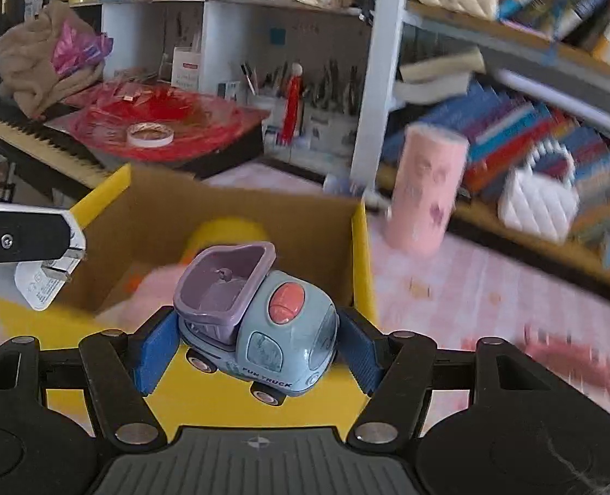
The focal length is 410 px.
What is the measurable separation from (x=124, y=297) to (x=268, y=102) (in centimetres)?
59.6

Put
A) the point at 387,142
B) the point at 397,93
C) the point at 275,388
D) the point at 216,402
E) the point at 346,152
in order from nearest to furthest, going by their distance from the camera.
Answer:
1. the point at 275,388
2. the point at 216,402
3. the point at 397,93
4. the point at 387,142
5. the point at 346,152

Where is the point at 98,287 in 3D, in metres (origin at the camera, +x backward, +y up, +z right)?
(-0.351, -0.041, -0.194)

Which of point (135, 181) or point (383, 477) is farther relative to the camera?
point (135, 181)

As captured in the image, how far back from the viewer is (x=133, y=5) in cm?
92.0

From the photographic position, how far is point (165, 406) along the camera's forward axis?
8.84 inches

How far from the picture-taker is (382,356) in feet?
0.327

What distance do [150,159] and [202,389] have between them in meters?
0.446

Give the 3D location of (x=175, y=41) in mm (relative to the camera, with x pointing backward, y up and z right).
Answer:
(-1073, 623, -382)

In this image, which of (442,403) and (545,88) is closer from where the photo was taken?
(442,403)

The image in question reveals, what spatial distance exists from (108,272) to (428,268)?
0.385 metres

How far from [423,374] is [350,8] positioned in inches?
26.82

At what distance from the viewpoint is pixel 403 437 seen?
59 mm

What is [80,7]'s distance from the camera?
0.905m

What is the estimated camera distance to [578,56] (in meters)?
0.429

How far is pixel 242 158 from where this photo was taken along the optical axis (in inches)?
28.54

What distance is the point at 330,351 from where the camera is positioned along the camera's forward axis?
127 millimetres

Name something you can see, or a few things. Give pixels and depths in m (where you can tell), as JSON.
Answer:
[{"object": "charger", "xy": [44, 279]}, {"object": "pink checked table", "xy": [461, 293], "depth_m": 0.482}]
